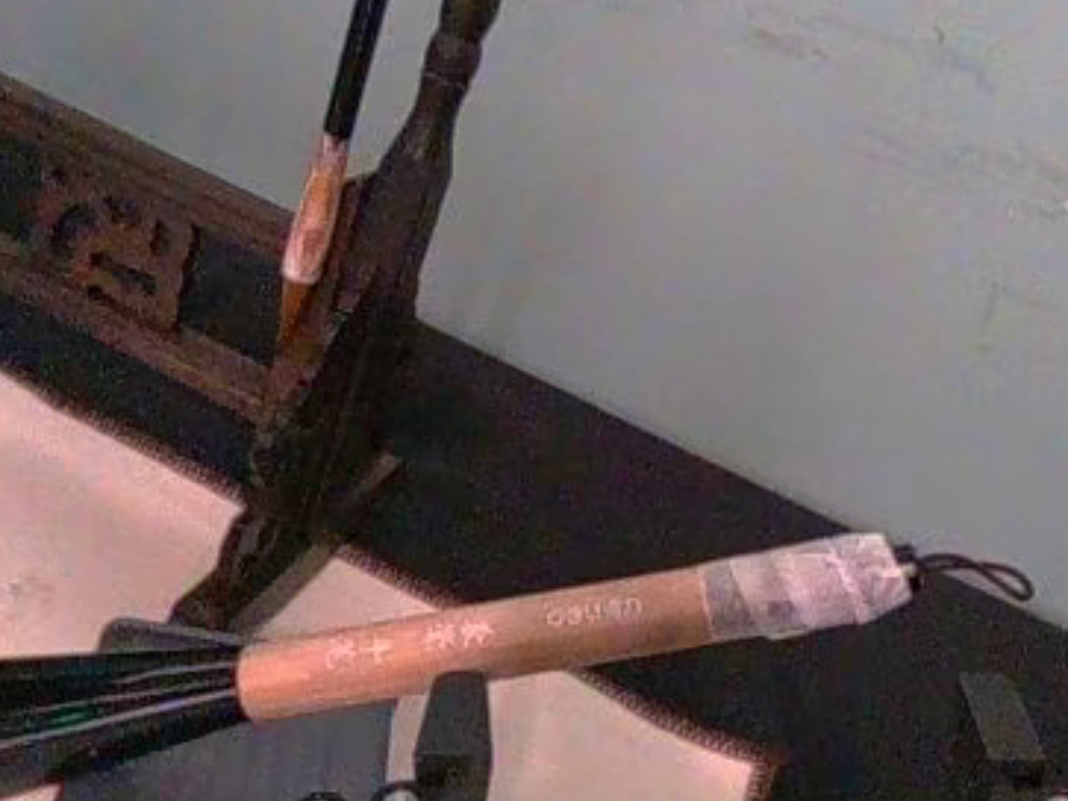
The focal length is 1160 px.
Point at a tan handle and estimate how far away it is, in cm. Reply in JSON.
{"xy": [842, 578], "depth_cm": 18.9}
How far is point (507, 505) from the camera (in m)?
0.402
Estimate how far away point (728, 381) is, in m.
0.469
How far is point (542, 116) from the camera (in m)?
0.452
